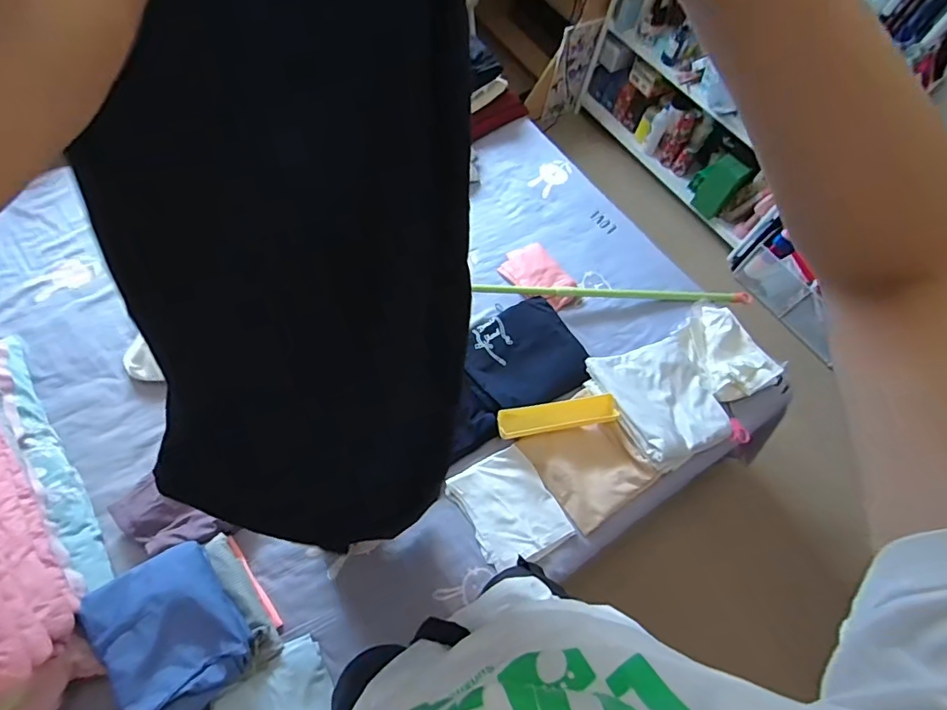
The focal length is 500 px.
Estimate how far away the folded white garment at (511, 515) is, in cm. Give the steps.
Edges: (479, 461), (538, 560)
Physical size ≈ 24.0 cm
Apparent size = √((538 − 479)² + (560 − 461)²) = 115 px
Depth = focal length × physical size ÷ apparent size = 500 × 24.0 ÷ 115 = 104.3 cm
